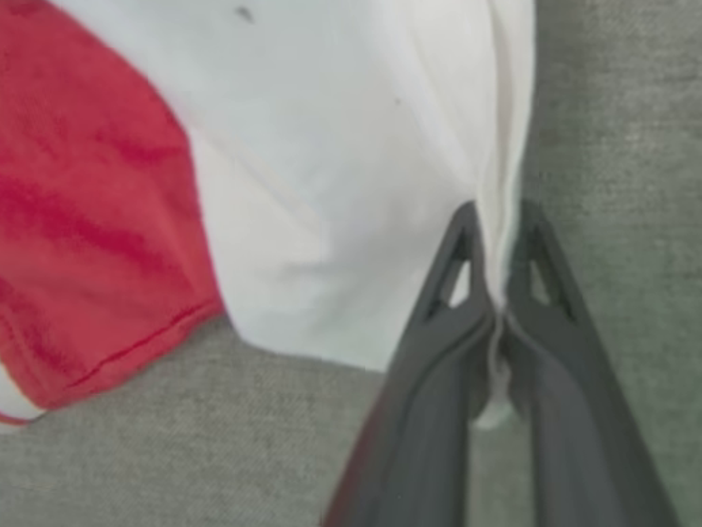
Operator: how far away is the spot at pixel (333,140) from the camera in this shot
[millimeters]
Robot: 105 mm
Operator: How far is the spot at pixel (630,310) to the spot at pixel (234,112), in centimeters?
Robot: 7.2 cm
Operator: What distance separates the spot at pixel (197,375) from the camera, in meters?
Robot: 0.147 m
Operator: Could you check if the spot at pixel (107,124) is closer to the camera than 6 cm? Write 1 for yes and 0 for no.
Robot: 0
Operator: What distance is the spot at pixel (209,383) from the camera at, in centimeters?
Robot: 14.7 cm
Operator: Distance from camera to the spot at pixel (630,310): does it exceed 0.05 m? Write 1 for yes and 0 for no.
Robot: 1
